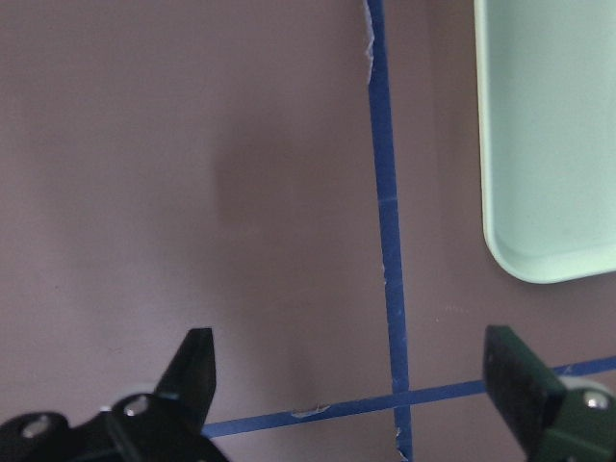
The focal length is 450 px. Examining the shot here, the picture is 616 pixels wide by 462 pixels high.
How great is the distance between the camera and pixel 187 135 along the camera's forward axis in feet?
0.670

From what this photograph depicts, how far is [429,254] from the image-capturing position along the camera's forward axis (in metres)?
0.233

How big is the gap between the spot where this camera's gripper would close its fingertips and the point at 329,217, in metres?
0.077

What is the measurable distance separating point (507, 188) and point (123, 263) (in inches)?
7.61

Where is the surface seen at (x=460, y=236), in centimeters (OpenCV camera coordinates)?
(7.4, 0.3, 23.1)

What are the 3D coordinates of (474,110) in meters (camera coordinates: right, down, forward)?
(0.074, -0.056, 0.211)

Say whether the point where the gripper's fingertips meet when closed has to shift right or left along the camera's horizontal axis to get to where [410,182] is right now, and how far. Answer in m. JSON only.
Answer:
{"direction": "right", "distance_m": 0.035}

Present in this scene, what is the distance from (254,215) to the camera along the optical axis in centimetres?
21.9

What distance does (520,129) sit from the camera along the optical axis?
8.47 inches

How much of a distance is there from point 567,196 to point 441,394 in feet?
0.425

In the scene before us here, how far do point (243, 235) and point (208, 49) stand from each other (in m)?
0.086

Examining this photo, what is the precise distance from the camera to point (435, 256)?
0.766 feet

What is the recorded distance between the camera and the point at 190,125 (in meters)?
0.203

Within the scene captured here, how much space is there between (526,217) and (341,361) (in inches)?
4.89

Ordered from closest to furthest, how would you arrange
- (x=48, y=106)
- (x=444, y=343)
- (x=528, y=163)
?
(x=48, y=106)
(x=528, y=163)
(x=444, y=343)

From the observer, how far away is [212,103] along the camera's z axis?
7.90 inches

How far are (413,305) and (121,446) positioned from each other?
0.179 meters

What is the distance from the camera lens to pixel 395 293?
0.238 metres

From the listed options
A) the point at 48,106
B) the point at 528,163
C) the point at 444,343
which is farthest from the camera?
the point at 444,343

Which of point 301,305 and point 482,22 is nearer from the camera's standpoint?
point 482,22

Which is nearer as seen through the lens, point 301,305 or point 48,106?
point 48,106

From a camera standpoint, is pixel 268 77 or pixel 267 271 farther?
pixel 267 271

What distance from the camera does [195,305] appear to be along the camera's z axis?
0.231 meters

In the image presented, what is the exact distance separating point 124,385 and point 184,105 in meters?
0.152

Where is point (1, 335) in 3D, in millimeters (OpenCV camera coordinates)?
(-159, 54, 227)

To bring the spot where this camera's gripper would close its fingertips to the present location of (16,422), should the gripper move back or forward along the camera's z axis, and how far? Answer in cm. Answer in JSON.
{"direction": "back", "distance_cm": 6.7}

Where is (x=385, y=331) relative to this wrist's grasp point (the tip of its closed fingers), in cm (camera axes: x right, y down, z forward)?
(2.6, 1.7, 8.6)
